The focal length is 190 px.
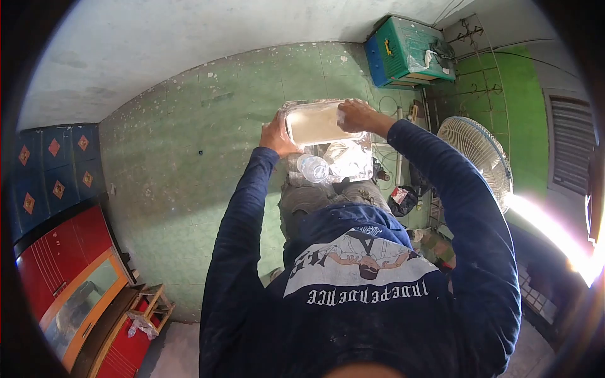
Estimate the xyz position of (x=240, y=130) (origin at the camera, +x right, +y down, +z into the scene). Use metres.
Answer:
(-0.449, -0.439, 1.218)

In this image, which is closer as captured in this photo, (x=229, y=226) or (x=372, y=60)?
(x=229, y=226)

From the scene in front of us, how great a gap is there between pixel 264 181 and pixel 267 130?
0.138 m

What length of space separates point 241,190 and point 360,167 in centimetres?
41.4

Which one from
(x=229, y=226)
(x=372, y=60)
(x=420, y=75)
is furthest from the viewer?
(x=372, y=60)

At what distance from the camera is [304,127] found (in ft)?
2.028

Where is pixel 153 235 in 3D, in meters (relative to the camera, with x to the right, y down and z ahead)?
(-1.324, 0.348, 1.269)

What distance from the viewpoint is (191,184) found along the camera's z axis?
49.67 inches

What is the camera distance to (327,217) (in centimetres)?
40.3

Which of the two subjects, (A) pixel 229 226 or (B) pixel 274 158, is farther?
(B) pixel 274 158

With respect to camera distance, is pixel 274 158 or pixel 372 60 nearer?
pixel 274 158

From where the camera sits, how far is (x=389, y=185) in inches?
56.09

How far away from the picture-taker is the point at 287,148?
0.461 metres

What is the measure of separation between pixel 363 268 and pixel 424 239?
170.4cm

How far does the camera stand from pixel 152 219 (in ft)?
4.075

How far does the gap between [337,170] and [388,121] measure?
0.268 m

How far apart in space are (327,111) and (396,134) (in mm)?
302

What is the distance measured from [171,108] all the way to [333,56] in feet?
4.196

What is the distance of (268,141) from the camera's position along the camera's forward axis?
0.446 metres

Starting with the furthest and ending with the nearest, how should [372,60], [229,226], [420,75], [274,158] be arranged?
[372,60] > [420,75] > [274,158] > [229,226]

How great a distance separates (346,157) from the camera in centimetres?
59.5

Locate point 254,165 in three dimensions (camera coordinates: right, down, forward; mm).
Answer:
(-115, -66, 421)

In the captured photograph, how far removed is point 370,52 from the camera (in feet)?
3.466
